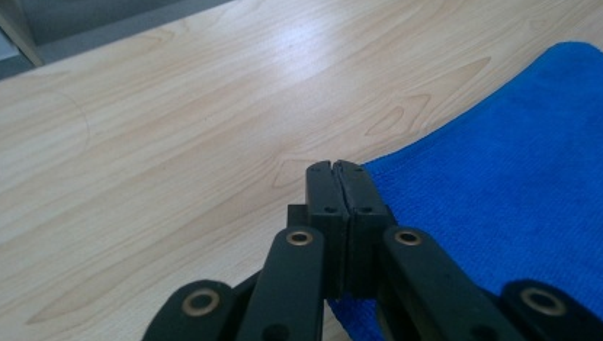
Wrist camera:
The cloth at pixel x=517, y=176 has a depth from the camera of 18.4cm.
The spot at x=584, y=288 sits 14.1cm from the camera.
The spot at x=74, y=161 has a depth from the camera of 18.7cm.
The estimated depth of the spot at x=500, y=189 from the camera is 18.0cm.
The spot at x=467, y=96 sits 22.1cm from the camera.
